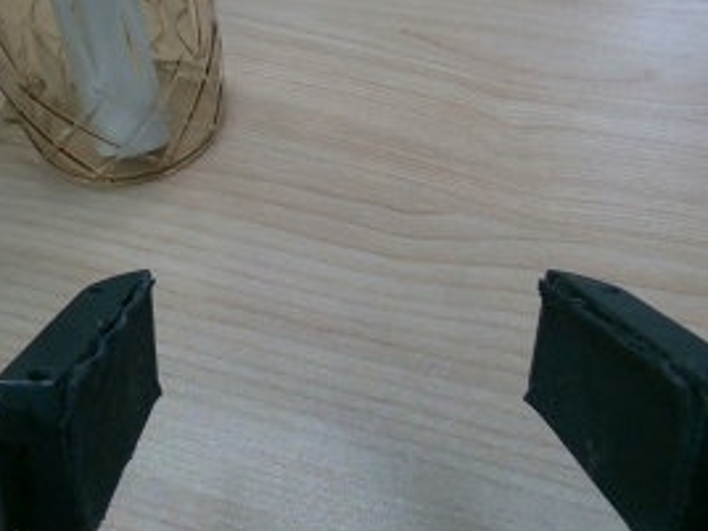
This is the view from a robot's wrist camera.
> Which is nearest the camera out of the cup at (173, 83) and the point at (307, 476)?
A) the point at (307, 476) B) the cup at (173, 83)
A
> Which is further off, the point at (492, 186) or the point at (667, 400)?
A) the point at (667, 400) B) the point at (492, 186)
B
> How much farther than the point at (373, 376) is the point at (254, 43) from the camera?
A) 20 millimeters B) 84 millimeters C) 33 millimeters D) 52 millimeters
B
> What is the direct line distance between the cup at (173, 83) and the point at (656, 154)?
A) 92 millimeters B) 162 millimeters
B
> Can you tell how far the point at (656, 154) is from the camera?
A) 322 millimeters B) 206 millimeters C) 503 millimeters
B
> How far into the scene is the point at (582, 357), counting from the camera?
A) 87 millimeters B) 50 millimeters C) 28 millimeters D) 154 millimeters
A
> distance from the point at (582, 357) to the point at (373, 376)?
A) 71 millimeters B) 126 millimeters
A
